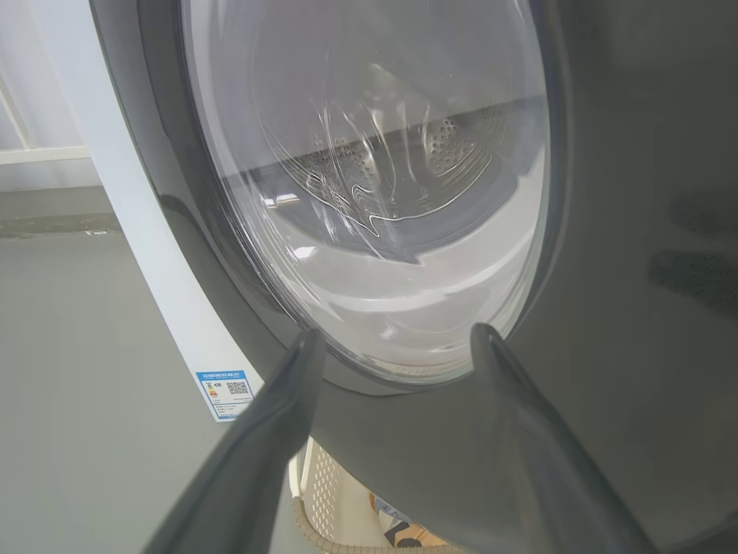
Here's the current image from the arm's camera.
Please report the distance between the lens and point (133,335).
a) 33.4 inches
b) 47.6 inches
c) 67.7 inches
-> a) 33.4 inches
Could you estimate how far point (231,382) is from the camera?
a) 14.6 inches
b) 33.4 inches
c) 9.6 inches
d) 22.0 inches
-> d) 22.0 inches
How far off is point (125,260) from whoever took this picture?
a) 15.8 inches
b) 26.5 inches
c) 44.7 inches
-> c) 44.7 inches
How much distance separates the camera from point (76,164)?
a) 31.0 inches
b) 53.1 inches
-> b) 53.1 inches
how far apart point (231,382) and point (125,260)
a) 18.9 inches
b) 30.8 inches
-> b) 30.8 inches
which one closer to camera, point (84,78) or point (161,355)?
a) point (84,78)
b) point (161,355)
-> a) point (84,78)
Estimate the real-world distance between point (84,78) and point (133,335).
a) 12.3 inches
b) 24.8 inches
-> b) 24.8 inches
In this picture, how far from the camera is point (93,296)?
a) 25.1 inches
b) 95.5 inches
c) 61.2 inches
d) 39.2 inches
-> d) 39.2 inches
